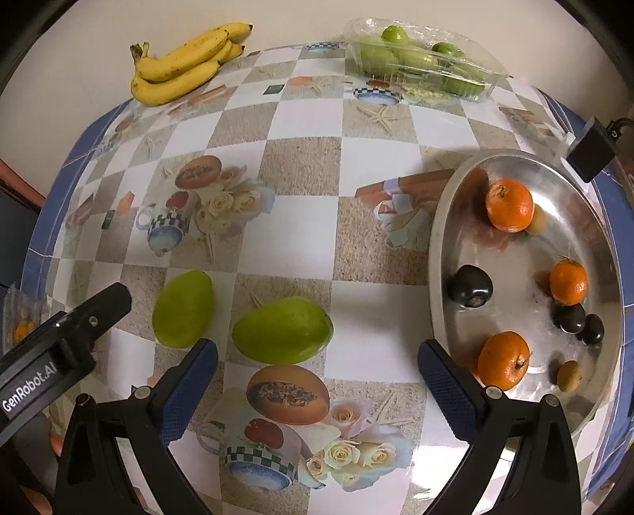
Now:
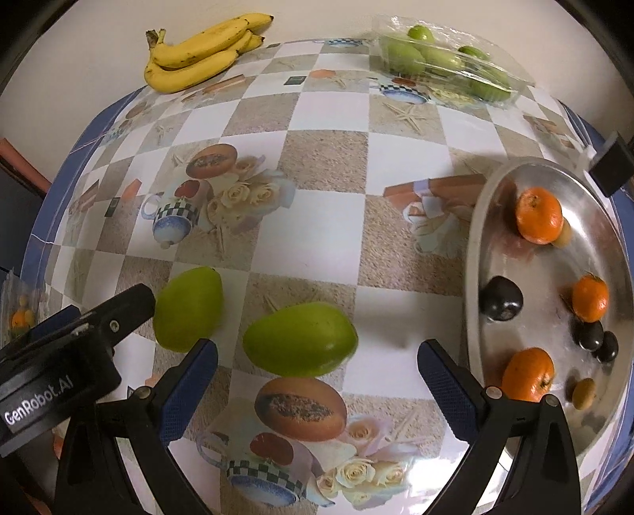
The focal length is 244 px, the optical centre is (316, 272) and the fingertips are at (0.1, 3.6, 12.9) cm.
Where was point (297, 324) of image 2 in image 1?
[279, 318]
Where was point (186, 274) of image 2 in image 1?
[179, 278]
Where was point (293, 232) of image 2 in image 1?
[273, 235]
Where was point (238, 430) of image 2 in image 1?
[233, 418]
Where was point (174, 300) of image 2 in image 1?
[170, 303]
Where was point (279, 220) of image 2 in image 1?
[261, 225]
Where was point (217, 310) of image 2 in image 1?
[209, 309]
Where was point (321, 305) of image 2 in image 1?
[300, 299]
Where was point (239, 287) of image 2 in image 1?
[228, 287]
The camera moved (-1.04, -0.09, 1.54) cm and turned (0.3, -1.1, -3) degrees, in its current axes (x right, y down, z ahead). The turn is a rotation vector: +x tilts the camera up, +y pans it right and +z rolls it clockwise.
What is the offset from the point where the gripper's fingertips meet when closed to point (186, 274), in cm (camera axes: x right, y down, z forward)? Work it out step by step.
In image 1: (179, 278)
Lens distortion: too large to triangulate
Depth: about 12.3 cm
Right of the camera: about -7.3 cm
Down from the camera: about 0.1 cm
Offset = (right, down, depth) - fingertips = (-7.3, 0.1, 12.3) - (0.1, 3.6, 12.9) = (-7.4, -3.5, -0.6) cm
Between the fingers? no
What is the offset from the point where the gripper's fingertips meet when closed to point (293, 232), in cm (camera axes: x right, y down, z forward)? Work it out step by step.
In image 1: (273, 235)
Lens distortion: small
Without the rotation = (273, 235) rotated by (-0.3, 1.1, 3) degrees = (280, 234)
Parallax in x = 280 - 293 = -13 px
Pixels from centre = 280 - 316 = -36 px
Depth = (focal length * move right - pixels from centre * move ahead) / parallax = (244 * (-1.04) - (-36) * 1.54) / (-13) = (-253.76 - (-55.44)) / (-13) = -198.32 / (-13) = 15.3 cm
Right of the camera = (x - centre x) * depth / focal length = (293 - 316) * 15.3 / 244 = -1.4 cm
Down from the camera = (y - centre y) * depth / focal length = (232 - 272) * 15.3 / 244 = -2.5 cm
Offset = (right, down, depth) - fingertips = (-1.4, -2.5, 15.3) - (0.1, 3.6, 12.9) = (-1.5, -6.1, 2.4) cm
Between the fingers? no
